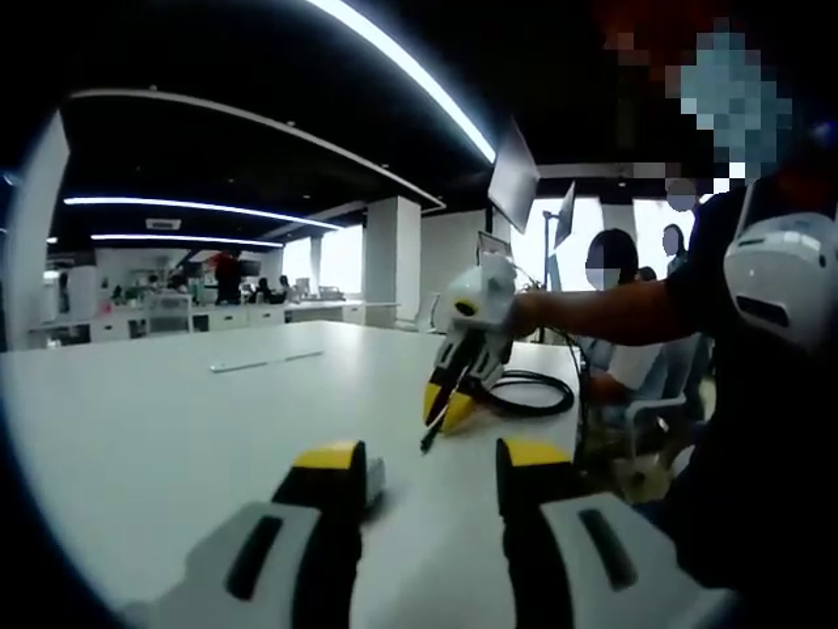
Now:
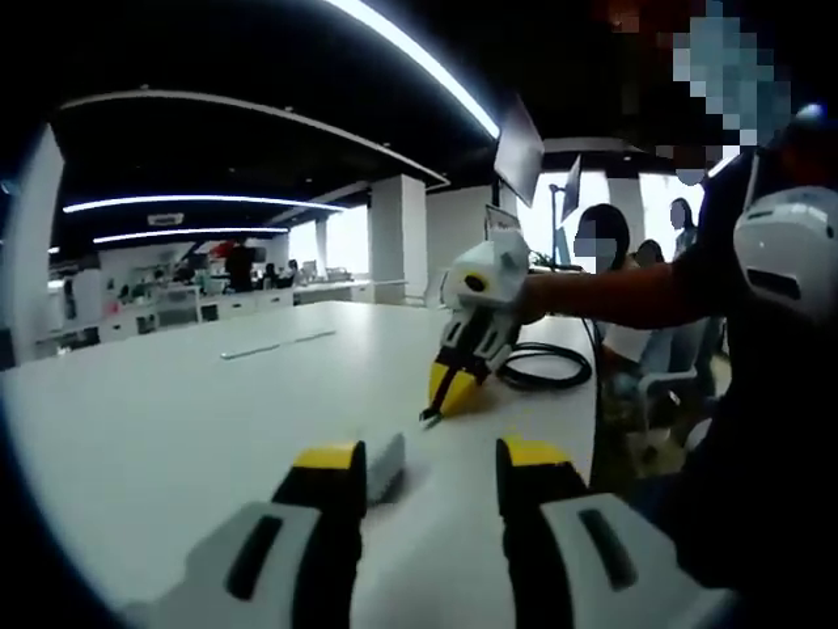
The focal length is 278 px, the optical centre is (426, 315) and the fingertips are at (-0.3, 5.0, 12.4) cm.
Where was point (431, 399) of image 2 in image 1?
[424, 418]
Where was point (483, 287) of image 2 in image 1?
[473, 311]
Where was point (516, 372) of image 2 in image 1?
[499, 400]
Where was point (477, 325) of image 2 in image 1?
[469, 346]
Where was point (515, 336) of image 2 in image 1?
[507, 356]
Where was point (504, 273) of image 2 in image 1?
[493, 296]
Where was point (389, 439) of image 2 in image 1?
[375, 460]
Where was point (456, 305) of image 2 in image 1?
[449, 328]
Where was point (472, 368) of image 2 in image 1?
[467, 389]
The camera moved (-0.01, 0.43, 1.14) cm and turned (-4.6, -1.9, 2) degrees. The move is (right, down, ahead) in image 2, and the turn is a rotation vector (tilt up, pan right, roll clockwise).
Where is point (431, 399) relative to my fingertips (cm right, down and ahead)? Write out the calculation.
Match in image 1: (424, 418)
Lens distortion: small
Corrected for the turn = (424, 418) rotated by (4.6, 1.9, -2) degrees = (436, 393)
Parallax in y = 393 - 399 = -6 px, too small to triangulate
Depth ≈ 27.3 cm
Right of the camera ≈ 0.5 cm
Down from the camera ≈ 8.5 cm
Offset = (right, down, depth) - fingertips = (0.5, 8.5, 27.3) - (-0.3, 5.0, 12.4) = (0.8, 3.5, 14.9) cm
Between the fingers? no
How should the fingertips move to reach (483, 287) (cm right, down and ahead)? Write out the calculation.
Match in image 1: (473, 311)
Lens distortion: small
Corrected for the turn = (473, 311) rotated by (4.6, 1.9, -2) degrees = (482, 287)
Parallax in x = 482 - 483 = -1 px, too small to triangulate
Depth ≈ 28.1 cm
Right of the camera ≈ 5.9 cm
Down from the camera ≈ -2.9 cm
Offset = (right, down, depth) - fingertips = (5.9, -2.9, 28.1) - (-0.3, 5.0, 12.4) = (6.2, -7.9, 15.7) cm
Between the fingers? no
